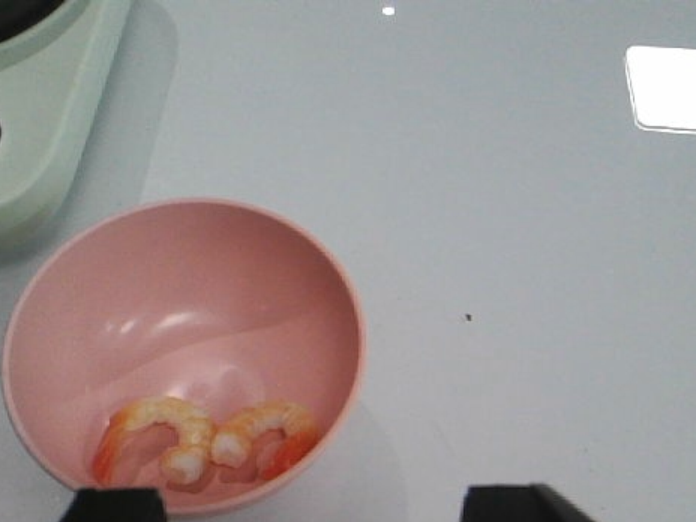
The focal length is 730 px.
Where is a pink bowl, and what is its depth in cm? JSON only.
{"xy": [209, 303], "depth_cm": 33.2}
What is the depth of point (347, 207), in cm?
38.1
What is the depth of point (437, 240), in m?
0.370
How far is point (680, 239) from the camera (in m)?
0.372
